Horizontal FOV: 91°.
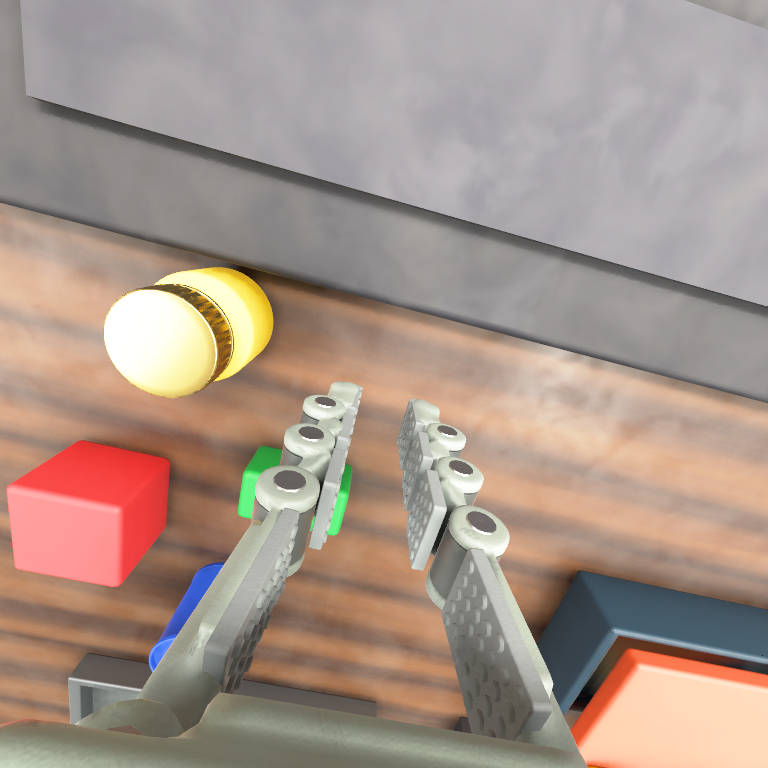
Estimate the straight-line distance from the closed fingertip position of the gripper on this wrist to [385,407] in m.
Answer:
0.10

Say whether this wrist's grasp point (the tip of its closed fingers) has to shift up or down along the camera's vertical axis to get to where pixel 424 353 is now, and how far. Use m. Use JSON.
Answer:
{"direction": "up", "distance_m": 0.039}

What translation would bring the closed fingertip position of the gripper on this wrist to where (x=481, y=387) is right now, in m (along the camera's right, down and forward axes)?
(0.064, -0.018, 0.091)

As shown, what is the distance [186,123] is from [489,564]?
0.21m

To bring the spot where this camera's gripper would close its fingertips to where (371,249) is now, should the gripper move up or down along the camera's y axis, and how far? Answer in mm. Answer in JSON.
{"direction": "up", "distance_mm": 89}

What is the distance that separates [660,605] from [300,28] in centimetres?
40.8

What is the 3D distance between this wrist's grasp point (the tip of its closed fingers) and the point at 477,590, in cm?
7.6

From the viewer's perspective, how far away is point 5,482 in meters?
0.27

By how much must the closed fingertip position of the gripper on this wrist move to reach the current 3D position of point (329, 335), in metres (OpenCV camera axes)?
(-0.031, -0.049, 0.080)

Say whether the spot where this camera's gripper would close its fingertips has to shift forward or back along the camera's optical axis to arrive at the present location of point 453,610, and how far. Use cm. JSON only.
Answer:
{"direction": "back", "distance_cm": 6.2}

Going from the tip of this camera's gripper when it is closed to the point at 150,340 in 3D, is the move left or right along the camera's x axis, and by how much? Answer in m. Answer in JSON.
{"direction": "left", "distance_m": 0.095}

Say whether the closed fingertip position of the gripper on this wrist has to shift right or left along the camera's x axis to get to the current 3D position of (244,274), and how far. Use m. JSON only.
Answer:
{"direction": "left", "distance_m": 0.077}

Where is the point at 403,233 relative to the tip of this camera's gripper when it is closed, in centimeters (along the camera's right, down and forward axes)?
(1.2, -9.7, 4.3)

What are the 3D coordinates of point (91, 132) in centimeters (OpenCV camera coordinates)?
(-13.7, -11.8, 17.7)

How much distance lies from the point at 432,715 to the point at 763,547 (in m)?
0.31

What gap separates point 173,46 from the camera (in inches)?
6.26

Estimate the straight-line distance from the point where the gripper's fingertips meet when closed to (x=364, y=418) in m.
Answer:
0.10

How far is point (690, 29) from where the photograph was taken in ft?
0.51

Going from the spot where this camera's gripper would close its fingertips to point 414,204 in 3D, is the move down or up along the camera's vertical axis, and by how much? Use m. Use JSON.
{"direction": "up", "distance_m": 0.106}

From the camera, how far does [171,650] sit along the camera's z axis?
0.06 m
